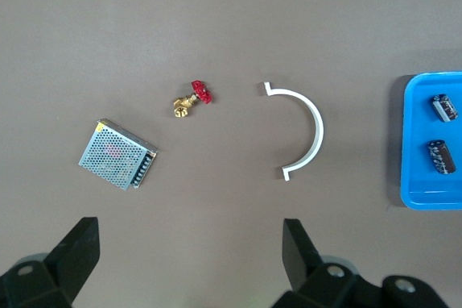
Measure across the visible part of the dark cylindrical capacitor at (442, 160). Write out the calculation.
Physical size ≈ 6.6 cm
Endpoints: (434, 140), (447, 173)
Size in pixels = √((447 − 434)² + (173 − 140)²) = 35 px
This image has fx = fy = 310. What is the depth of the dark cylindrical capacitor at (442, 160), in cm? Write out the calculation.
Depth = focal length × physical size / size in pixels = 310 × 6.6 / 35 = 58.5 cm
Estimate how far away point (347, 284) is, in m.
0.098
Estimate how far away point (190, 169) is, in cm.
65.0
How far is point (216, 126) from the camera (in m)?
0.633
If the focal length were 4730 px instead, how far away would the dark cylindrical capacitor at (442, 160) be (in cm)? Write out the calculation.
Depth = focal length × physical size / size in pixels = 4730 × 6.6 / 35 = 891.9 cm
